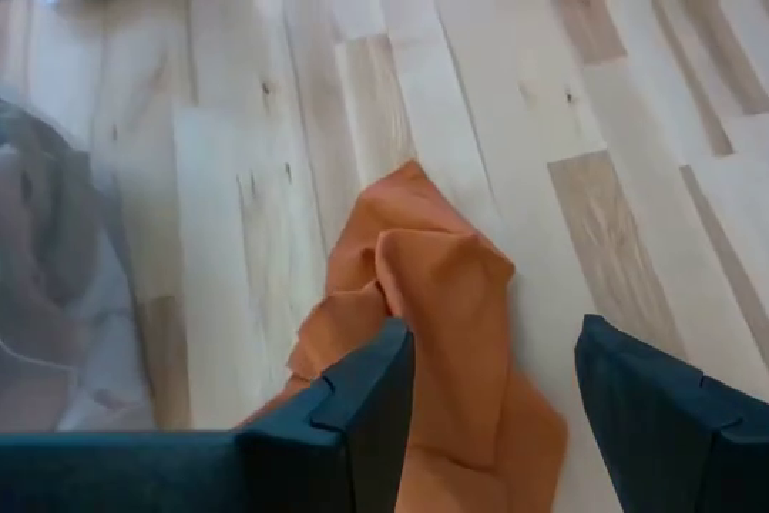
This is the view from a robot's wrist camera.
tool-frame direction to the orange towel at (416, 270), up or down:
down
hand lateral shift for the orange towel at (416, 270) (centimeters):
left: 2.8
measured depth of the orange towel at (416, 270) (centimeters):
23.1
